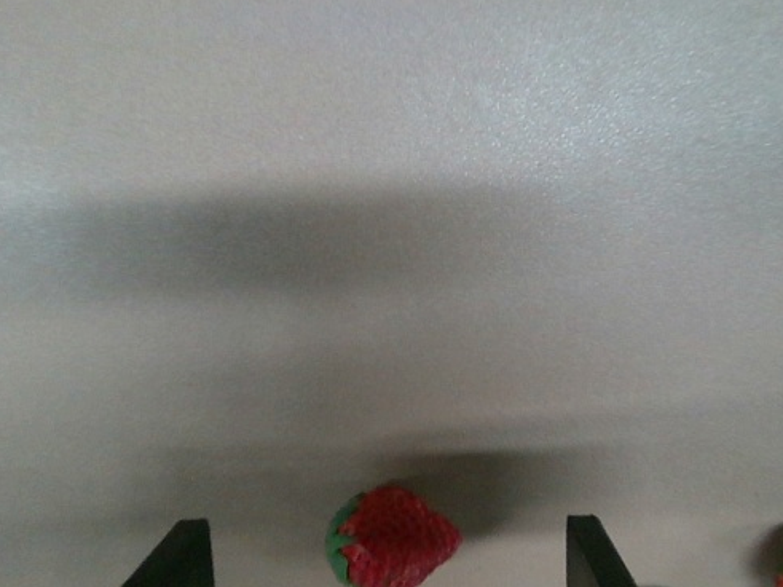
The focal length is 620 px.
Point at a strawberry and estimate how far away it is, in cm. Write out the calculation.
Location: (386, 541)
Opposite edges: (345, 583), (424, 504)
Span in the image = √((424 - 345)² + (583 - 504)²) = 112 px
Actual span ≈ 3.1 cm
Distance from the camera = focal length × actual span / span in the image = 620 × 3.1 / 112 = 17.2 cm
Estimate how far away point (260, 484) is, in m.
0.197
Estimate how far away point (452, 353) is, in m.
0.186
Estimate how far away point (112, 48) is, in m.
0.170
